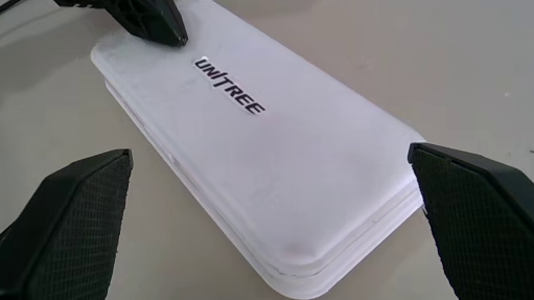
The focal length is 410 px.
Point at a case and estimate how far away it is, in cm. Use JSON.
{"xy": [291, 160], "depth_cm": 18.1}
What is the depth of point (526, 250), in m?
0.06
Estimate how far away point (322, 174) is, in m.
0.17
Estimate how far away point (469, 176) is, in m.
0.08
